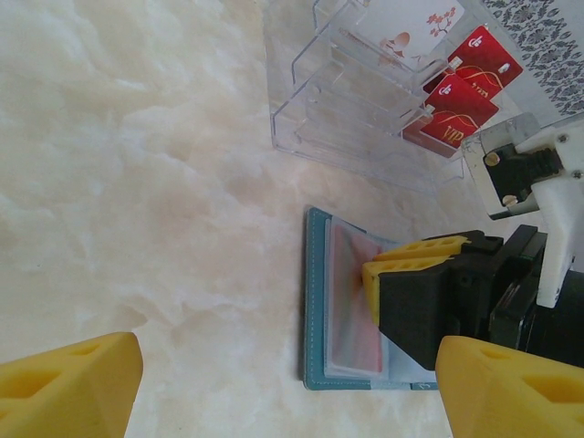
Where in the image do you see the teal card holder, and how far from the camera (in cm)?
(312, 311), 19.9 cm

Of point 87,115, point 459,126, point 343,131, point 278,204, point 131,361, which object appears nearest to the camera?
point 131,361

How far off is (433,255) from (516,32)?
0.55 metres

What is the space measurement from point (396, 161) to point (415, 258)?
0.434 feet

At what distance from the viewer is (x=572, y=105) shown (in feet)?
2.32

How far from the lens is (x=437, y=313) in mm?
176

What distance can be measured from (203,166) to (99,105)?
5.4 centimetres

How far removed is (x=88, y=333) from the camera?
13.5cm

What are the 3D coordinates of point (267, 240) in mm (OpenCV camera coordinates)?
(-10, 10, 201)

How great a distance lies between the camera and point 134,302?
0.15 m

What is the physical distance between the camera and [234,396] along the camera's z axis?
16.6 cm

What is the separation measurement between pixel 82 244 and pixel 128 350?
0.07 meters

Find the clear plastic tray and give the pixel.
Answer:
(338, 91)

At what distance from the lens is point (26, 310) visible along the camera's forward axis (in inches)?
4.88

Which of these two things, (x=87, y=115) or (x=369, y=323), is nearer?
(x=87, y=115)

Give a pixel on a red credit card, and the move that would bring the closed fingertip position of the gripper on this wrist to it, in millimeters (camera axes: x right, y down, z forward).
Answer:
[351,306], offset (40, 18, 127)

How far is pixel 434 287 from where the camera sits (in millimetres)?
172

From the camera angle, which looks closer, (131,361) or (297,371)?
(131,361)

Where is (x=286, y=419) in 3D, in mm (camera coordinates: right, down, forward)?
(1, 100, 181)

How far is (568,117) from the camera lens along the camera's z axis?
740 millimetres
